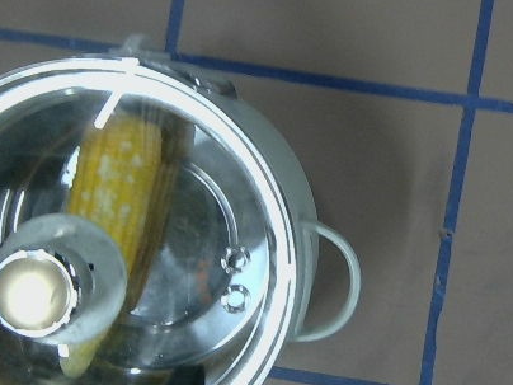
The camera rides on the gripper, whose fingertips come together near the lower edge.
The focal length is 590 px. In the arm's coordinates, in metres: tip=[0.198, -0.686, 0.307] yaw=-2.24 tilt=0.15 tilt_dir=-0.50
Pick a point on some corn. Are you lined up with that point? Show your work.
Corn: at (119, 155)
Going straight down, the gripper lands at: (365, 249)
Error right in the picture ≈ -0.157 m
Error up in the picture ≈ 0.073 m
Picture right, in the arm's axes = (cos(yaw), sin(yaw)) = (cos(-2.24), sin(-2.24)) = (-0.620, -0.784)
Picture up, in the arm's axes = (-sin(yaw), cos(yaw)) = (0.784, -0.620)
Move = error right × picture right + error up × picture up = -0.157 × (-0.620, -0.784) + 0.073 × (0.784, -0.620) = (0.155, 0.078) m
New position = tip + move = (0.198, -0.686) + (0.155, 0.078) = (0.353, -0.608) m
Length of the move = √(0.155² + 0.078²) = 0.174 m
Lined up (within 0.02 m)? 0.174 ≥ 0.02, so no
